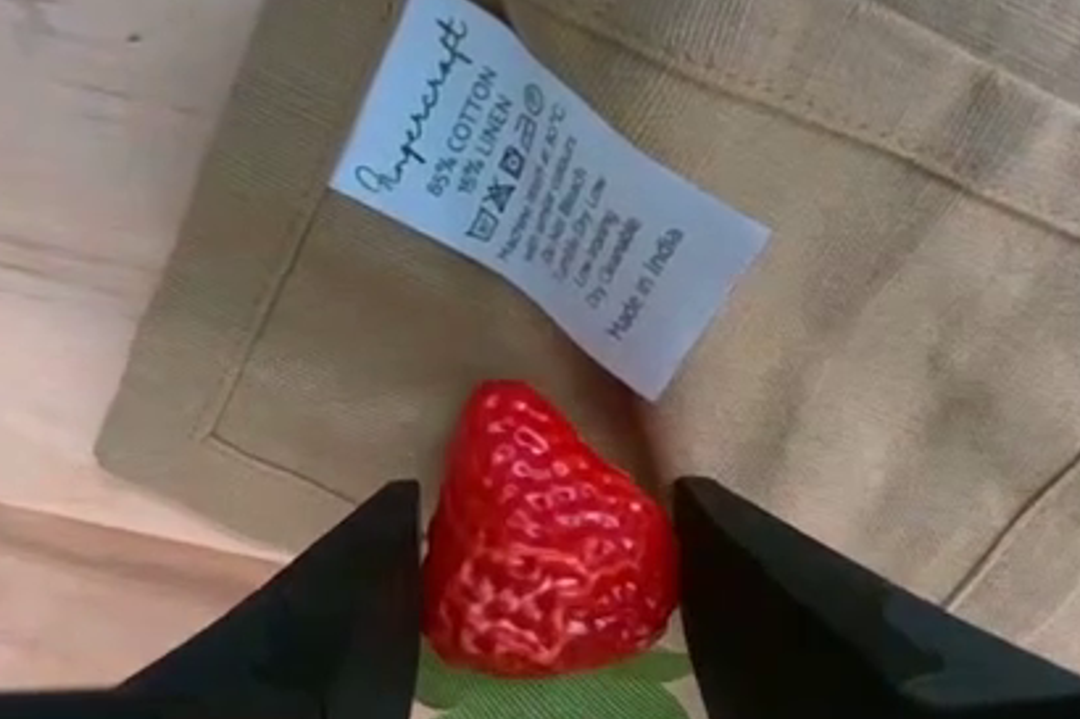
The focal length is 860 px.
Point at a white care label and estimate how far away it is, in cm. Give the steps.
Pixel: (546, 185)
Opposite edges: (374, 77), (718, 307)
Apparent size = √((718 − 374)² + (307 − 77)²) = 414 px
Real size ≈ 4.4 cm
Depth = focal length × real size ÷ apparent size = 860 × 4.4 ÷ 414 = 9.1 cm
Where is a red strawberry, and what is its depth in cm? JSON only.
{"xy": [546, 549], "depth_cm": 9.1}
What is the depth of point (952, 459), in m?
0.115
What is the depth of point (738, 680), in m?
0.084
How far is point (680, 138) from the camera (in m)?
0.092
